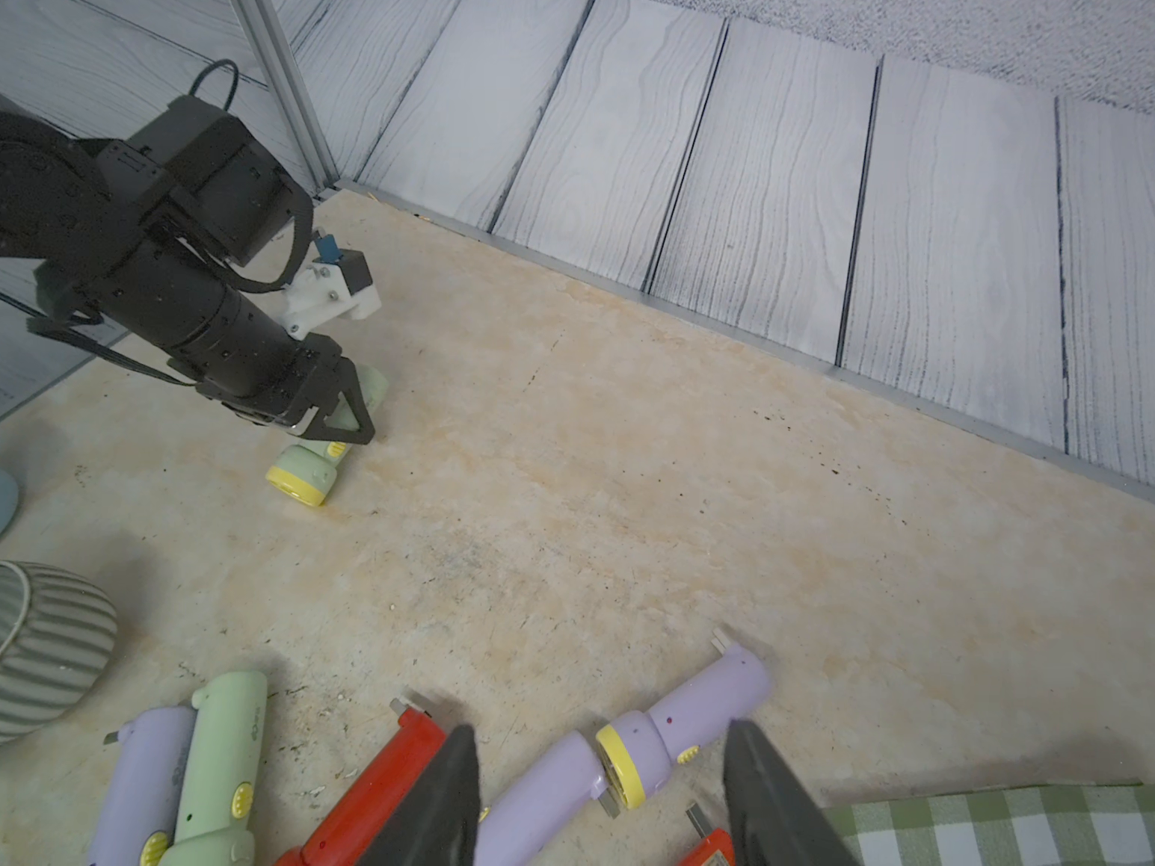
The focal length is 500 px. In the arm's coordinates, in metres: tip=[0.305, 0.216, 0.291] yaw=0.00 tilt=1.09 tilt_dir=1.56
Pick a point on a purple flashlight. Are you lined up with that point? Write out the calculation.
Purple flashlight: pixel (682, 702)
Where the gripper would land if lowered vertically: (601, 807)
Error right in the picture: about 0.052 m
Error up in the picture: about 0.051 m
Picture right, in the arm's axes = (cos(yaw), sin(yaw)) = (cos(0.00), sin(0.00)) = (1.000, 0.000)
Picture up, in the arm's axes = (-sin(yaw), cos(yaw)) = (0.000, 1.000)
Move = error right * picture right + error up * picture up = 0.052 * (1.000, 0.000) + 0.051 * (0.000, 1.000) = (0.052, 0.051) m
Goal = tip + move = (0.305, 0.216) + (0.052, 0.051) = (0.357, 0.267) m
Length of the move = sqrt(0.052^2 + 0.051^2) = 0.073 m
Lined up (within 0.02 m)? 0.073 >= 0.02, so no
